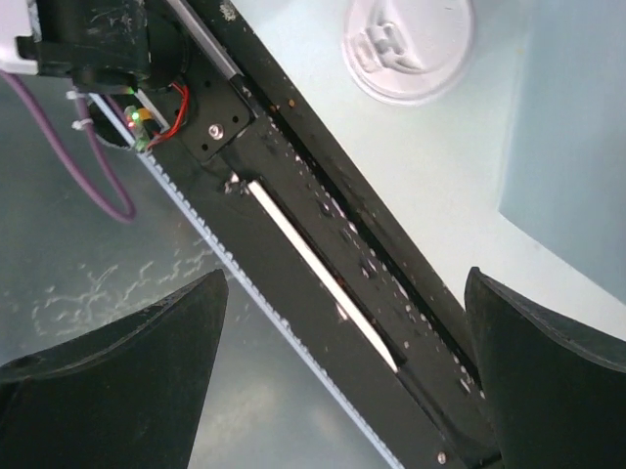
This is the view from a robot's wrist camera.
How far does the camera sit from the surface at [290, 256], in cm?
Approximately 41.6 cm.
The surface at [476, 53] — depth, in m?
Approximately 0.343 m.
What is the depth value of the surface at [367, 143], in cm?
Approximately 38.0 cm.
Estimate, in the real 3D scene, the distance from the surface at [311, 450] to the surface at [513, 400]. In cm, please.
Approximately 41.0 cm.
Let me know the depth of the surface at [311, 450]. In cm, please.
Approximately 46.0 cm.
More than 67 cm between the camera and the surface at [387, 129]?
No.
